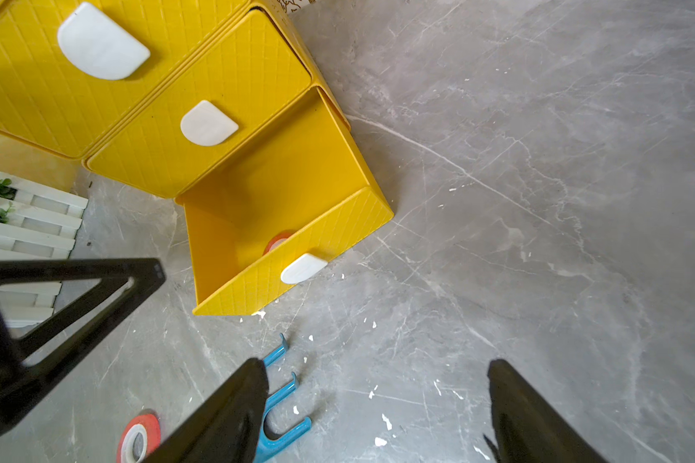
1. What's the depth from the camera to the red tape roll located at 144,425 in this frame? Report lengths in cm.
Approximately 30.0 centimetres.
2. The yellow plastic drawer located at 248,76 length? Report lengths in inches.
Approximately 7.4 inches.
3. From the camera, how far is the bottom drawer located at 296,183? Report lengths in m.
Approximately 0.327 metres.
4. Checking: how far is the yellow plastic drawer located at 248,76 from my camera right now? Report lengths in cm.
Approximately 23.1 centimetres.
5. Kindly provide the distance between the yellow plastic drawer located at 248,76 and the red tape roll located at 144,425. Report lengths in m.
Approximately 0.351 metres.
